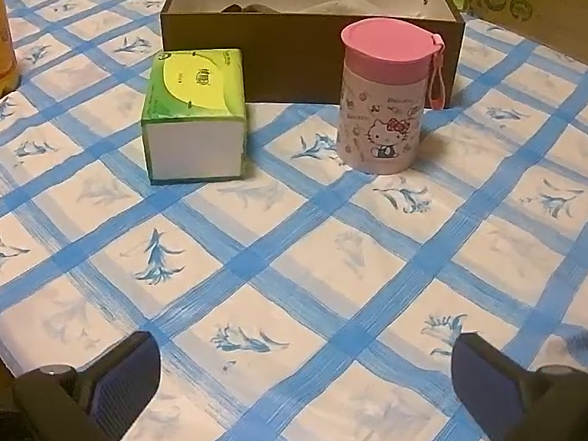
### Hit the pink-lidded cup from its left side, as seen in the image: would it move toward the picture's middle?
no

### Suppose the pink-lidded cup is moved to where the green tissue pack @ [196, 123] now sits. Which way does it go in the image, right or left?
left

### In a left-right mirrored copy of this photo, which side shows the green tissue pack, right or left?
right

